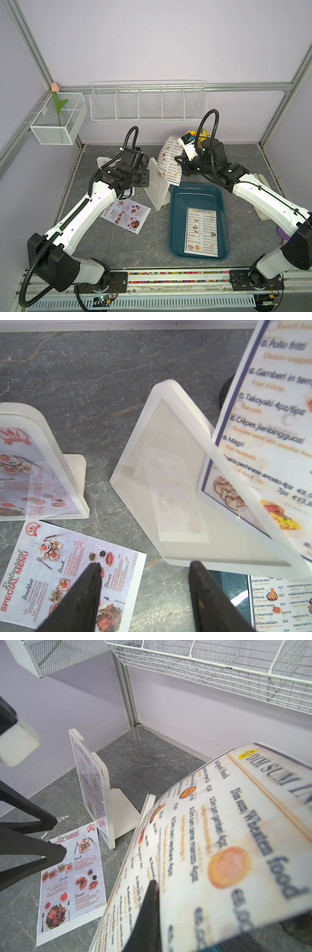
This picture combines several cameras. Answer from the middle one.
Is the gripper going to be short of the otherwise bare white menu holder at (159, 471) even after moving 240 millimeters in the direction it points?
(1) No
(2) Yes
(1) No

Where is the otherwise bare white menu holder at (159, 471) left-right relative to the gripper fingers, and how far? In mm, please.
19 millimeters to the right

